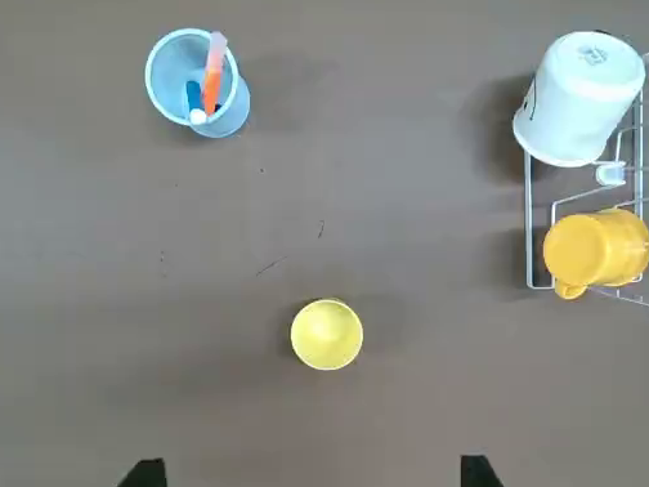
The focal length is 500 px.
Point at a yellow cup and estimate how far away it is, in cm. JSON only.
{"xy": [603, 249], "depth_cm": 43.6}
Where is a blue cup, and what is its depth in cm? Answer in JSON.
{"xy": [177, 62], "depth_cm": 50.1}
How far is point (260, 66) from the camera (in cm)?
56.6
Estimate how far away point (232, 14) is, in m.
0.558
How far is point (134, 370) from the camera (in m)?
0.620
